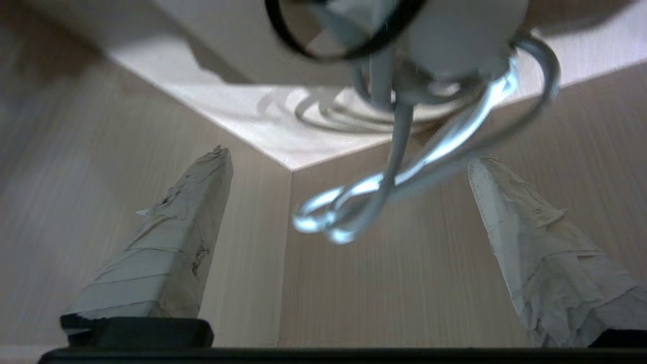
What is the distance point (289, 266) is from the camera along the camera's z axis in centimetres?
21.7

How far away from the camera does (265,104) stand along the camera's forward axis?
172 mm

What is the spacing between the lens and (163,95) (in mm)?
164

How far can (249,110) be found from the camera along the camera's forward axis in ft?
0.580

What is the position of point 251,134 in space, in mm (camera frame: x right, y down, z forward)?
(-43, -30, 194)

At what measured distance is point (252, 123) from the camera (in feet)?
0.607

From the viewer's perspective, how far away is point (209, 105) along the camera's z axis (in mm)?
174

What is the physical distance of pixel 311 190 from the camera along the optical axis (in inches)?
8.48

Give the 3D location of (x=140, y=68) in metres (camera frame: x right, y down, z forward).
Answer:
(-0.086, -0.054, 0.151)

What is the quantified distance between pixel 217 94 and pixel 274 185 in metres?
0.071

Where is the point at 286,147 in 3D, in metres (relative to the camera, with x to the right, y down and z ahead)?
(-0.023, -0.023, 0.206)

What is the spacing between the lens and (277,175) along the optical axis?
21.6cm

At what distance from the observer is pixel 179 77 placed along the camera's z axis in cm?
15.6
